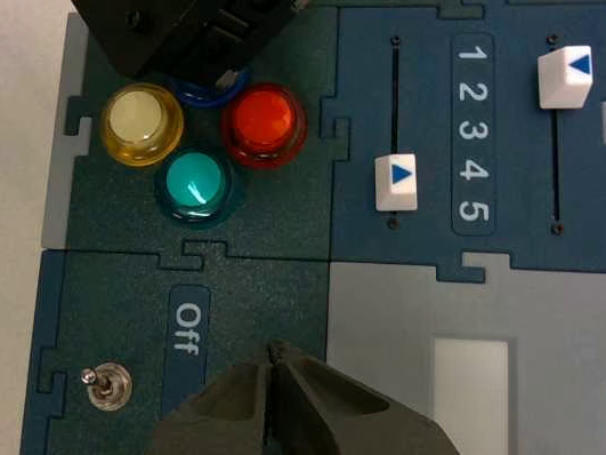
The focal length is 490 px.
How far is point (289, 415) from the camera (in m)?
0.114
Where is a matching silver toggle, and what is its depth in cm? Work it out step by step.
Pixel: (105, 388)
Opposite edges: (101, 363), (117, 410)
Size in the image = sqrt((117 - 101)^2 + (410 - 363)^2) = 50 px
Physical size ≈ 1.7 cm
Distance from the camera = focal length * physical size / size in the image = 490 * 1.7 / 50 = 16.7 cm
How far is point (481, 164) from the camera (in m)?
0.170
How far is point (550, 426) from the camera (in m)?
0.158
